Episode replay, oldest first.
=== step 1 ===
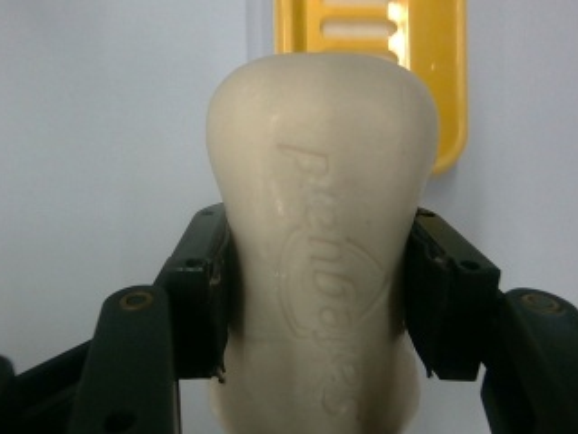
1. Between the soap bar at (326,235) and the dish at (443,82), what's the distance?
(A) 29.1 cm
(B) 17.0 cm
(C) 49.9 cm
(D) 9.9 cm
B
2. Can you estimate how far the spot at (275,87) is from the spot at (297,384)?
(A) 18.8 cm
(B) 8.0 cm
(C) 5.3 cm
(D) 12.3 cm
C
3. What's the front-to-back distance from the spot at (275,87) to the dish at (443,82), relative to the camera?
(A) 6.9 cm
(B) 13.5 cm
B
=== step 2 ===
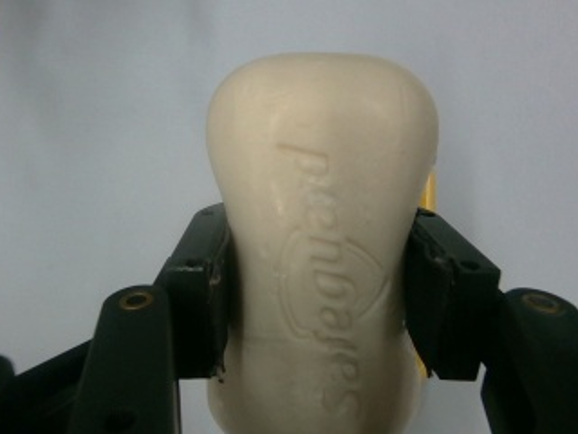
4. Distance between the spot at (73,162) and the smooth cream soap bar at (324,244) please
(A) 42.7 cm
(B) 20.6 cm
B
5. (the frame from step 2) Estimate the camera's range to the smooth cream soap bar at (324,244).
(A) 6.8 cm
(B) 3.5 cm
A
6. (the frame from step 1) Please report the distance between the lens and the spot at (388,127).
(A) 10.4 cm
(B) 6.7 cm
B
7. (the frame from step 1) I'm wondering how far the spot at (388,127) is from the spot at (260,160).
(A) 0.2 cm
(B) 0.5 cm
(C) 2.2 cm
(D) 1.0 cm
C
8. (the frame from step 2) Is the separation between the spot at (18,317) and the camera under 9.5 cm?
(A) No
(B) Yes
A
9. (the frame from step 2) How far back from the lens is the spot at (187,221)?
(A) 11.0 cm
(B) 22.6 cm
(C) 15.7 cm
B
